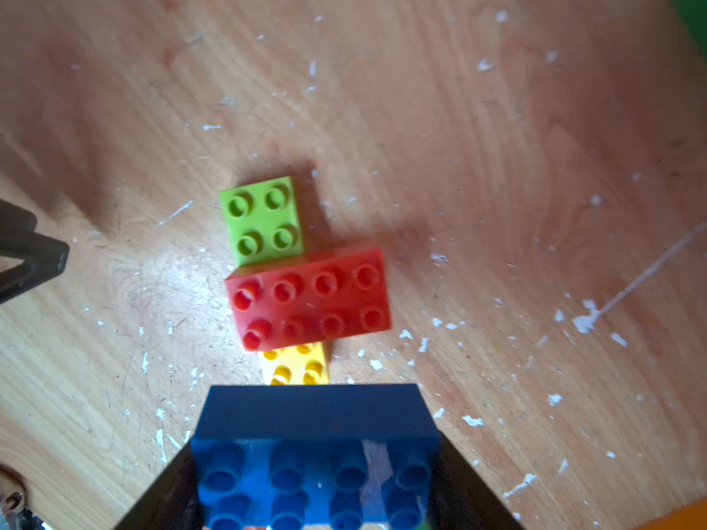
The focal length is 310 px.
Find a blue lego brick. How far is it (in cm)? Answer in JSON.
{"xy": [362, 441], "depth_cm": 7.6}
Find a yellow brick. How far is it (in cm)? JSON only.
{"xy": [297, 364], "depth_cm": 15.3}
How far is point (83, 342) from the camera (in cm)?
17.9
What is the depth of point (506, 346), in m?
0.17
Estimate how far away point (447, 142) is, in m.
0.14
